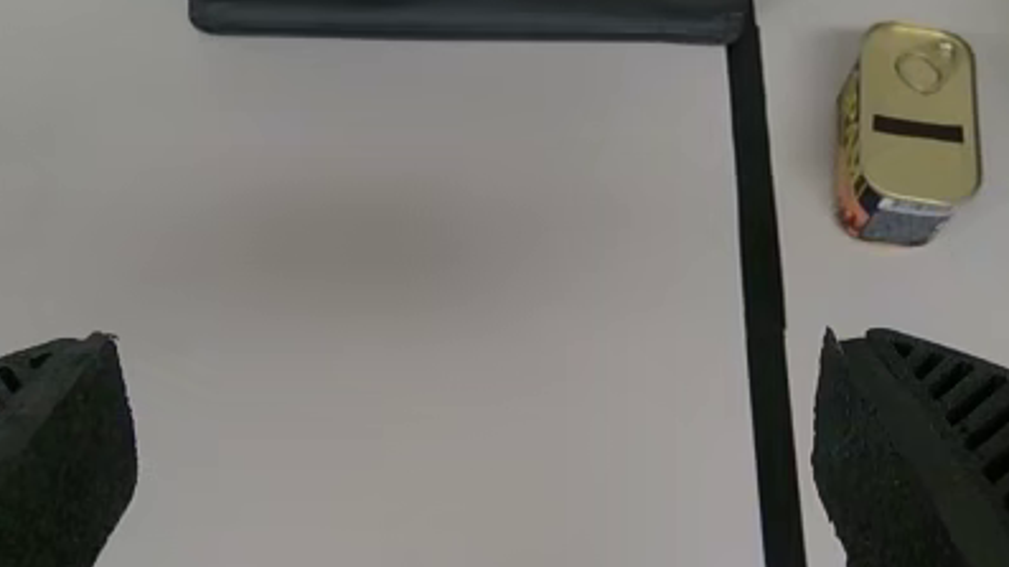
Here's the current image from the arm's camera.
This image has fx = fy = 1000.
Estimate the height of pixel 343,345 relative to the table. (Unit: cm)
It's 0.0 cm up.
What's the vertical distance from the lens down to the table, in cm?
It's 43.1 cm up.
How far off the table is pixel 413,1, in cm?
Its height is 2.1 cm.
